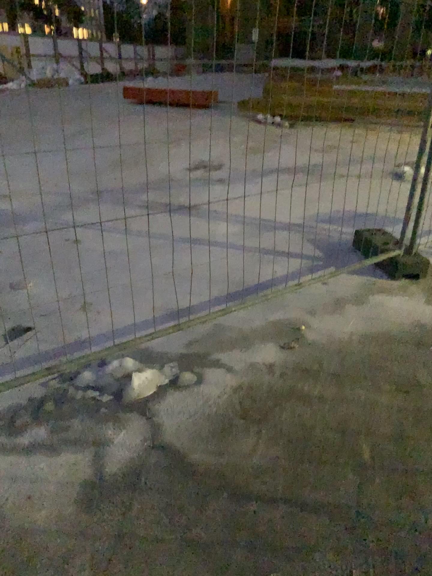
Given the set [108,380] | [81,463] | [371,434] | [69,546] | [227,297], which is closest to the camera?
[69,546]

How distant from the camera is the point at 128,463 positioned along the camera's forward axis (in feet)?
5.70

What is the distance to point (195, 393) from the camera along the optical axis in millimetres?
2086

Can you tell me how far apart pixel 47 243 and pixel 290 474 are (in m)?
1.63

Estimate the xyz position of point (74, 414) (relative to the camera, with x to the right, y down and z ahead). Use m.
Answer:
(-0.58, 0.54, 1.96)

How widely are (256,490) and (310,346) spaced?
3.09 ft

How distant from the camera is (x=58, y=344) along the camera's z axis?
237cm

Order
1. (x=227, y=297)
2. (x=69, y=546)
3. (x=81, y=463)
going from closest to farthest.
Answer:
(x=69, y=546) → (x=81, y=463) → (x=227, y=297)

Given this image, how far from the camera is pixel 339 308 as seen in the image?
2775 mm

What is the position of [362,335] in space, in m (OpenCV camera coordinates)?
(0.78, 0.28, 2.53)

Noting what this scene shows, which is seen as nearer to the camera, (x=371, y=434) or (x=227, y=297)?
(x=371, y=434)

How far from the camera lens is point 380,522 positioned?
1.54 m

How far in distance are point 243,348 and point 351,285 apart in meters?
1.00

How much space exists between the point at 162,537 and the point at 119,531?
0.45 ft

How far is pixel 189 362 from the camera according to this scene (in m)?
2.29

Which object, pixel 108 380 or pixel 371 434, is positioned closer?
pixel 371 434

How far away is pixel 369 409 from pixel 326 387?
209mm

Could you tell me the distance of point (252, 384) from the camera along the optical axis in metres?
2.15

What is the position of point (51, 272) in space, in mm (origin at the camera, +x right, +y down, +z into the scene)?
(-819, -47, 2396)

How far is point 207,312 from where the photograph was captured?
2.72 metres

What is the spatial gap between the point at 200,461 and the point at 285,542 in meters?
0.41

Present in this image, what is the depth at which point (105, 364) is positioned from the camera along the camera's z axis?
226cm

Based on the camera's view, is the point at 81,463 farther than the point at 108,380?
No
